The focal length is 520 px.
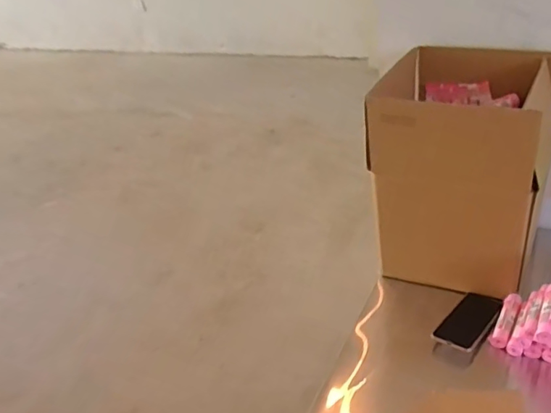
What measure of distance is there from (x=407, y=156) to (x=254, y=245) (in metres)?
1.43

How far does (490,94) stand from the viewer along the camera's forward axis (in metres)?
1.04

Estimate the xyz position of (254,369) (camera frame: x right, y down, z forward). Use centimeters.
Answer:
(-6.4, 51.0, 160.2)

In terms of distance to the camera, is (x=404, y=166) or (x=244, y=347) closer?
(x=404, y=166)

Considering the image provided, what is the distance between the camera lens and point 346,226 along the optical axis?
214.9cm

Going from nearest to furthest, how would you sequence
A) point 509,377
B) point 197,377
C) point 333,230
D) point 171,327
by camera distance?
point 509,377 → point 197,377 → point 171,327 → point 333,230

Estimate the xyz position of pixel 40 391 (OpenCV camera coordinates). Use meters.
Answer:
(-0.723, 0.593, 1.729)

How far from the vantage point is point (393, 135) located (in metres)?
0.90

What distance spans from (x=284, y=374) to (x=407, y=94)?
0.91 metres

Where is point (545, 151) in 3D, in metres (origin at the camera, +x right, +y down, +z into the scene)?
(0.549, -0.118, 0.995)

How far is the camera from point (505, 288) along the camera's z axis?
0.94 metres

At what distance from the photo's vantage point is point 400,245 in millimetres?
1014

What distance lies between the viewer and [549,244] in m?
1.16

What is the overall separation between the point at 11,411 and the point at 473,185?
156.0 cm

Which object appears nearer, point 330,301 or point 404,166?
point 404,166

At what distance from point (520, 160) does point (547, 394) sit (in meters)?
0.43

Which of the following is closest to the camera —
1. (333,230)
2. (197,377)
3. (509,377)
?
(509,377)

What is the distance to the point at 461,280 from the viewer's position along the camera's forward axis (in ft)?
3.22

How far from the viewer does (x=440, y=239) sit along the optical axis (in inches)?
37.79

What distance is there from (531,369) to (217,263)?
4.950 ft

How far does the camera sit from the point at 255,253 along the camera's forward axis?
2.22 metres

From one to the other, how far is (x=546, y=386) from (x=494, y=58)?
2.112 feet

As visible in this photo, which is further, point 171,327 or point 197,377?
point 171,327
